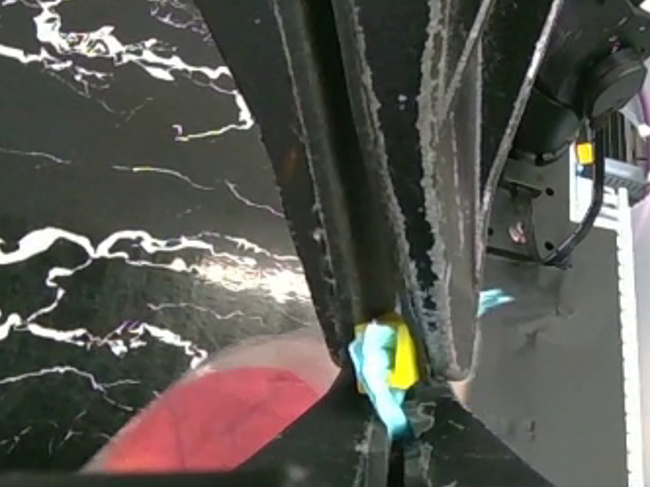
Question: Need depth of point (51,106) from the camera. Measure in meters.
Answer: 0.44

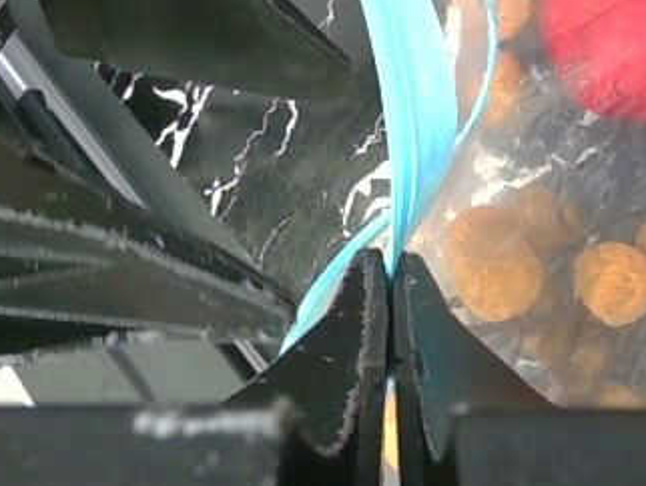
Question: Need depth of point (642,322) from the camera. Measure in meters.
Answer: 0.26

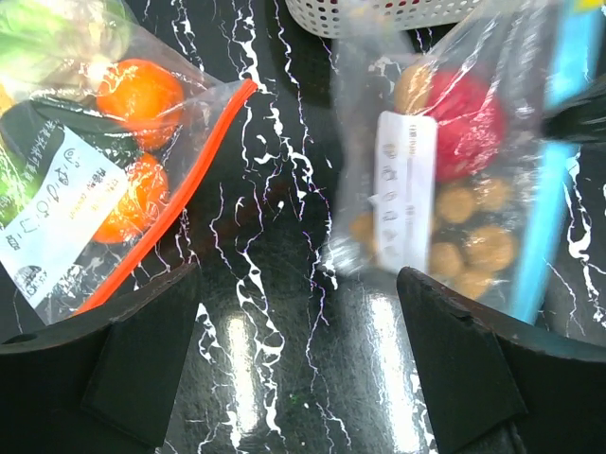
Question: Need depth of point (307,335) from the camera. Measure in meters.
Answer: 0.32

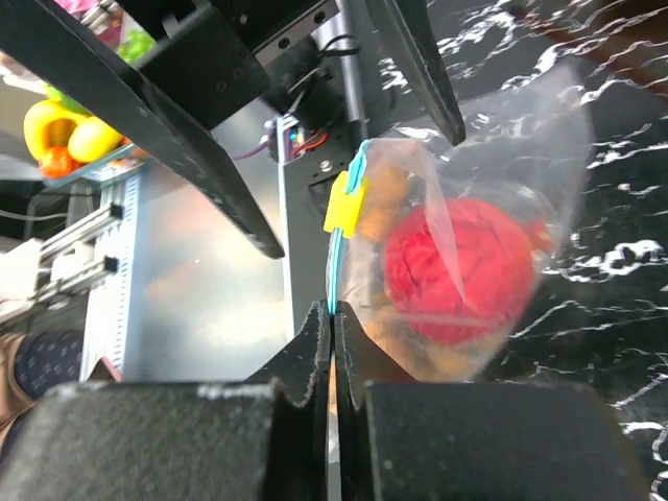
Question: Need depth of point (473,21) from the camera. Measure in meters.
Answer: 0.47

